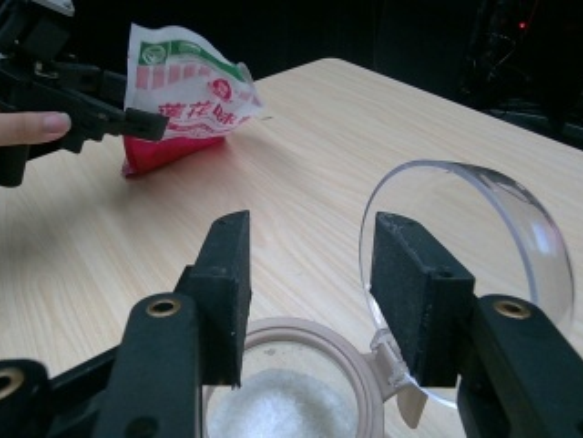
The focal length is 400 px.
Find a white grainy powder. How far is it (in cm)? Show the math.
Pixel: (285, 406)
Opposite edges: (219, 403), (345, 403)
Size in pixels = 345 - 219 = 126 px
Actual size ≈ 5.7 cm
Distance from the camera = focal length · actual size / size in pixels = 400 · 5.7 / 126 = 18.1 cm
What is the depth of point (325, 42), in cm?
154.6
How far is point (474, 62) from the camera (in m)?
1.638
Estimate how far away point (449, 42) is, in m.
1.442
